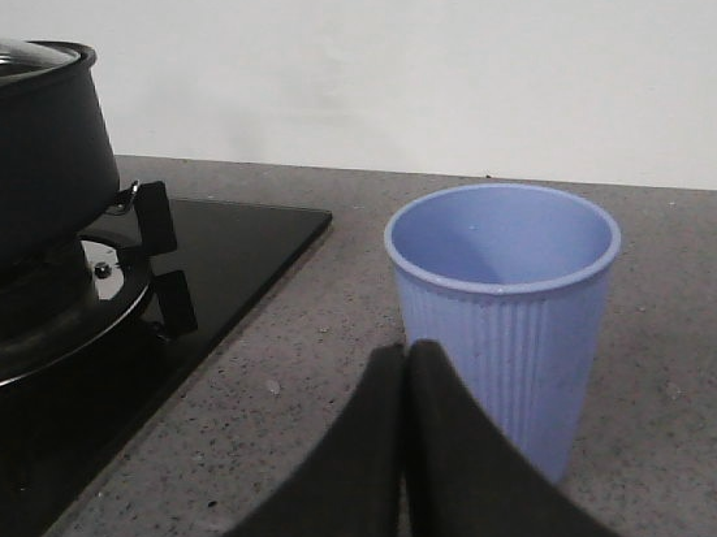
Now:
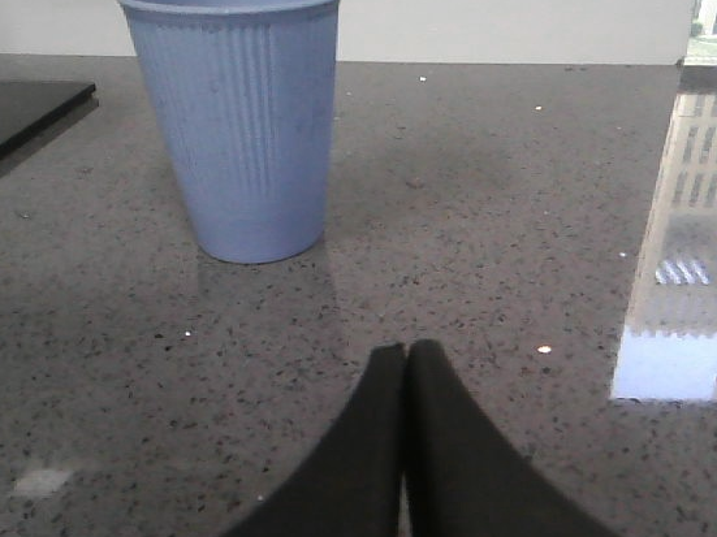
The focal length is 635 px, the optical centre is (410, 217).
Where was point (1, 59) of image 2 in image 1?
[253, 170]
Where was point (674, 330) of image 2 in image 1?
out of view
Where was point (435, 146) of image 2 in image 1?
[688, 327]
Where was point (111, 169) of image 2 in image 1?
[347, 330]
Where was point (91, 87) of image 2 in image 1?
[328, 217]
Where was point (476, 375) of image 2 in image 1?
out of view
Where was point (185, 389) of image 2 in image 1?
out of view
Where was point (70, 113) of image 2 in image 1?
[311, 247]
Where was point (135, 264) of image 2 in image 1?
hidden
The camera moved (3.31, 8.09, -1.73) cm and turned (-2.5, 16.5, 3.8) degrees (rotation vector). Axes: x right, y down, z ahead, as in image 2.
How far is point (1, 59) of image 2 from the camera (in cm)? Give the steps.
Same point in image 1: (253, 170)
Lens distortion: small
With the camera's turn undone = (253, 170) rotated by (2.5, -16.5, -3.8) degrees = (32, 153)
Disparity in y = 153 - 59 = 94 px
Pixels from centre = 153 - 217 = -64 px
Depth = (focal length * move down - pixels from centre * move ahead) / disparity = (635 * 8.09 - (-64) * (-1.73)) / 94 = (5137.15 - 110.72) / 94 = 5026.43 / 94 = 53.5 cm
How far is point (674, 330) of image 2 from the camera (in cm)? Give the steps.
Same point in image 1: out of view, so can't triangulate
Estimated depth ≈ 23.7 cm
